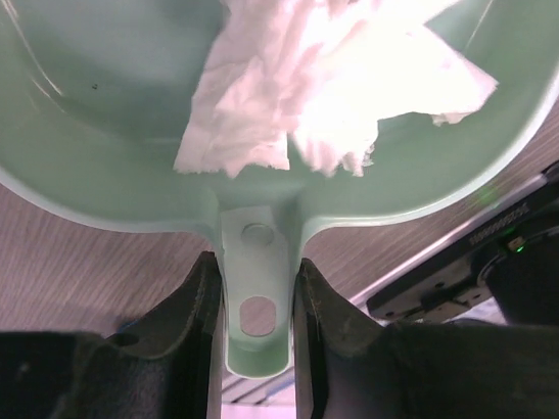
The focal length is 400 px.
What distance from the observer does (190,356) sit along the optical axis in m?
0.065

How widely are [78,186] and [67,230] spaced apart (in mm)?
70

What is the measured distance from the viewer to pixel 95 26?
0.342 ft

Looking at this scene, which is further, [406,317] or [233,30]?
[406,317]

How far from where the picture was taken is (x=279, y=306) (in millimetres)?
129

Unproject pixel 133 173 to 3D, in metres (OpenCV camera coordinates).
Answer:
(-0.044, -0.011, 0.120)

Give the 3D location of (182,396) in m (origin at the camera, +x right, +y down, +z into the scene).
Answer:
(-0.014, 0.027, 0.058)

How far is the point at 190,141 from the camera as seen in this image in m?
0.116

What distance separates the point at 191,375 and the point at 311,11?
8.5 centimetres

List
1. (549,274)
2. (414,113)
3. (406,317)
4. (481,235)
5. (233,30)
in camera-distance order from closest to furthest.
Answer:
(233,30) → (414,113) → (549,274) → (481,235) → (406,317)

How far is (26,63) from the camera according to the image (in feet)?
0.345

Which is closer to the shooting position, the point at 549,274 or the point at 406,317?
the point at 549,274

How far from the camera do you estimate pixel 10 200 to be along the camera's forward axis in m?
0.149

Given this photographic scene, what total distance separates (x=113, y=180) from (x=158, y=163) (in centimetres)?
1.5

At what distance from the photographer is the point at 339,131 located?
0.118m

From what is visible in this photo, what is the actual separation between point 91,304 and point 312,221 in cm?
16.0

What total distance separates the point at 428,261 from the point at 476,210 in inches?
1.92

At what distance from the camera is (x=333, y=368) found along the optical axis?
0.056m

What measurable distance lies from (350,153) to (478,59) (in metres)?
0.044

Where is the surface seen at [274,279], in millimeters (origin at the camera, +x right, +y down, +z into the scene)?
(-2, 22, 127)

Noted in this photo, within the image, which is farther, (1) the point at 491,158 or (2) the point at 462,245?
(2) the point at 462,245

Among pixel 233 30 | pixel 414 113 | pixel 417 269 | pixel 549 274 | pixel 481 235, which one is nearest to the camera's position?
pixel 233 30

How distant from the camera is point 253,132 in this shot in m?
0.113
